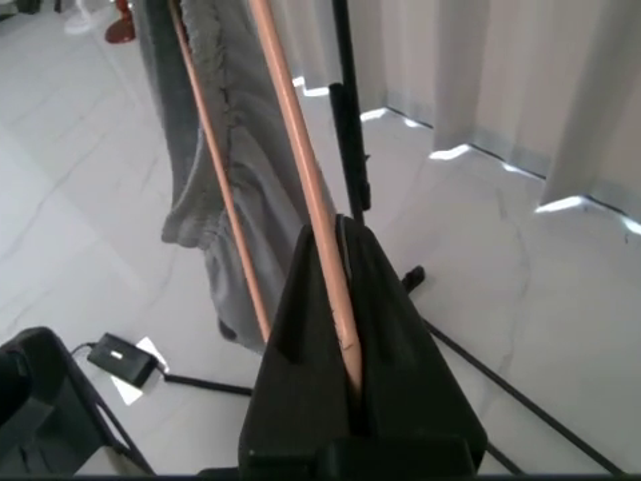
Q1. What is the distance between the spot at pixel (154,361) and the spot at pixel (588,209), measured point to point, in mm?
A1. About 1397 millimetres.

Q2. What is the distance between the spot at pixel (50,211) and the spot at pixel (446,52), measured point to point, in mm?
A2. About 1693 millimetres.

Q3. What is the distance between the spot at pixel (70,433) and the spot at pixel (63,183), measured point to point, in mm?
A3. About 1782 millimetres.

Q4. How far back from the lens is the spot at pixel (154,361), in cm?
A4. About 126 centimetres.

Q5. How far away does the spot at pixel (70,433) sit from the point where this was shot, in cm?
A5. About 46 centimetres.

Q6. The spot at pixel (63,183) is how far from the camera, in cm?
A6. About 191 centimetres.

